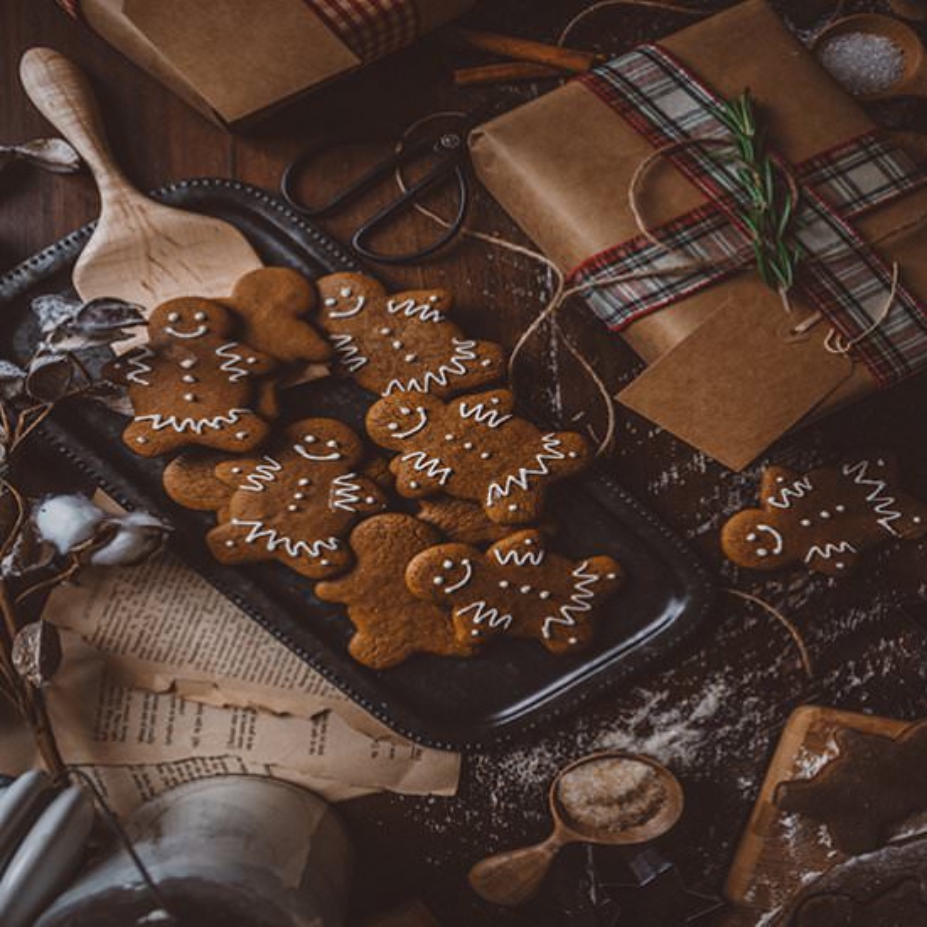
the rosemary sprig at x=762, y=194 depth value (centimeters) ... 62.1
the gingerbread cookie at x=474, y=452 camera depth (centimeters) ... 63.9
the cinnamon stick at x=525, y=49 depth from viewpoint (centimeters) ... 66.4
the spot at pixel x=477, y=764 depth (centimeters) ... 65.6
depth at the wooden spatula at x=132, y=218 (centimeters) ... 64.7
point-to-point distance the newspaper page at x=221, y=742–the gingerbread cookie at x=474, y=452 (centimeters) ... 16.6
